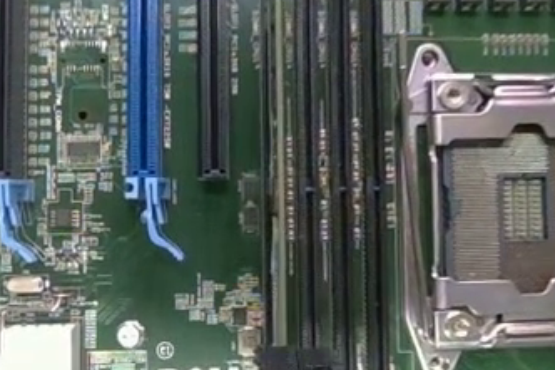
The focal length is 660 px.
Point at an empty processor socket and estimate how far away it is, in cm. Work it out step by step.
Location: (524, 206)
Endpoints: (526, 131), (529, 293)
Apparent size = √((529 − 526)² + (293 − 131)²) = 162 px
Actual size ≈ 5.0 cm
Distance from the camera = focal length × actual size / apparent size = 660 × 5.0 / 162 = 20.4 cm
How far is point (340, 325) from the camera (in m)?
0.199
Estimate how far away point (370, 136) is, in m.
0.203
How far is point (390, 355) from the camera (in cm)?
20.0
